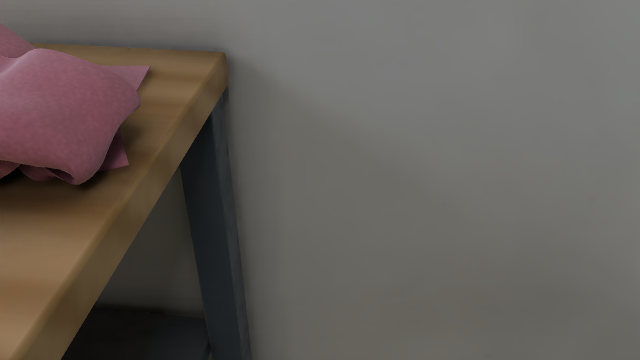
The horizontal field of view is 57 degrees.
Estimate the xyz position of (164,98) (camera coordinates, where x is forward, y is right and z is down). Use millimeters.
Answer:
(356, -93, -49)

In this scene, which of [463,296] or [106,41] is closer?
[106,41]

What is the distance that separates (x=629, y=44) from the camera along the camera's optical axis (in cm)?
37.7

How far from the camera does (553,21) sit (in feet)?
1.231

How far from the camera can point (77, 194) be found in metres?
0.276

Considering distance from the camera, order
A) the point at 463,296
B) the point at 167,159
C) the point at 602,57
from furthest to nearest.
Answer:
the point at 463,296 > the point at 602,57 > the point at 167,159

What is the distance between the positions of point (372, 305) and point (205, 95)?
26.4cm

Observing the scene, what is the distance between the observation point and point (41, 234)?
252mm

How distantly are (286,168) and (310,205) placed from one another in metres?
0.039

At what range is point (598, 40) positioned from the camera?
0.378 meters

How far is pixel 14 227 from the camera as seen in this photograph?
10.10 inches

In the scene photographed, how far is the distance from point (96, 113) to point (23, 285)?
86 mm

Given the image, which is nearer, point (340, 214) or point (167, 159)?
point (167, 159)

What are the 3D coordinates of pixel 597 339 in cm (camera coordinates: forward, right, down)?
(52.6, 24.5, 14.1)

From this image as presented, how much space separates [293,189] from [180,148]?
6.05 inches

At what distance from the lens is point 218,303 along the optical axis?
51.4cm

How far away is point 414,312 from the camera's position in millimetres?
538

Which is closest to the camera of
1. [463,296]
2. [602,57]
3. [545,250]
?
[602,57]

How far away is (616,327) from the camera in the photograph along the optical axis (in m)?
0.514

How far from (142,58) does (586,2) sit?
11.37 inches

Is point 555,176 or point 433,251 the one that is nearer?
point 555,176

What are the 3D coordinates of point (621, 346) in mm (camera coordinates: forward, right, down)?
(526, 267, 147)
